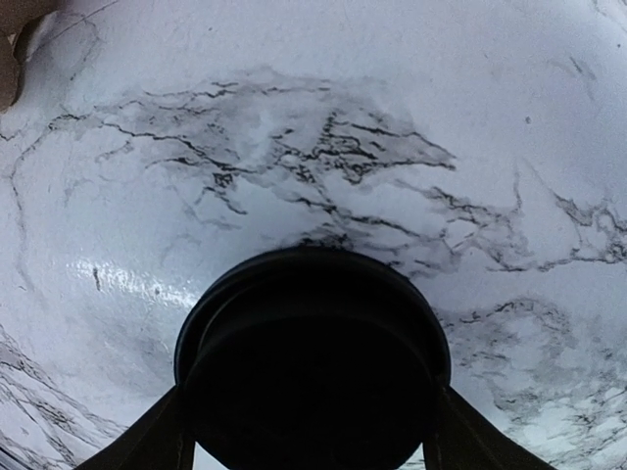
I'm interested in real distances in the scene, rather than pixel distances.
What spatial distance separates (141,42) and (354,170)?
79mm

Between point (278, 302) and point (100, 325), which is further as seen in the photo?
point (100, 325)

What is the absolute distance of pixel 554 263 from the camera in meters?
0.094

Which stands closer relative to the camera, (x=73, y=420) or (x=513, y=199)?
(x=513, y=199)

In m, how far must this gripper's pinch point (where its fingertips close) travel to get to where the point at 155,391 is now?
0.059

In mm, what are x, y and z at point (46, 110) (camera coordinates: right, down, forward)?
(-94, -44, 92)

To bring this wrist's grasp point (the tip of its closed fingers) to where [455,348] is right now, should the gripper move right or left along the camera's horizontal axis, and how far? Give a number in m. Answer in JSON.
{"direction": "right", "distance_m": 0.048}

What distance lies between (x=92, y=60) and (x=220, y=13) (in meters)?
0.048

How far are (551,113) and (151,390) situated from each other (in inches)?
6.70

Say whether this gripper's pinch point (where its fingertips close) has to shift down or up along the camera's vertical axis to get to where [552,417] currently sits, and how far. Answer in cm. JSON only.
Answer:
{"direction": "down", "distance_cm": 2.9}

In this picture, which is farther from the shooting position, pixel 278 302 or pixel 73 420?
pixel 73 420

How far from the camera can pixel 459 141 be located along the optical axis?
0.293ft

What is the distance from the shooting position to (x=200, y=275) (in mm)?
99

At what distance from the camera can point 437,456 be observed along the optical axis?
7.9cm

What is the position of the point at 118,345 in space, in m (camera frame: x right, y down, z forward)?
(-0.068, 0.041, 0.105)

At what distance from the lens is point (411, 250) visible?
95 millimetres

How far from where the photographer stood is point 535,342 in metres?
0.098

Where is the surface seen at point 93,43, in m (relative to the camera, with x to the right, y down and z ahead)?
(-0.073, -0.065, 0.088)

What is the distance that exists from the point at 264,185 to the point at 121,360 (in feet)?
0.274

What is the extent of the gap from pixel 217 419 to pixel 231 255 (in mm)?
48

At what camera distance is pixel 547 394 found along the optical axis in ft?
0.335

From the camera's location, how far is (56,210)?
0.322ft

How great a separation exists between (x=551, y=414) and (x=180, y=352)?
0.150 m

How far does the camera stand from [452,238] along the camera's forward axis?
0.094 metres

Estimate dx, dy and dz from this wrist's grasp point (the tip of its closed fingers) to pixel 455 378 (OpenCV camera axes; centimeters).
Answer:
(5.0, -0.1, 0.8)
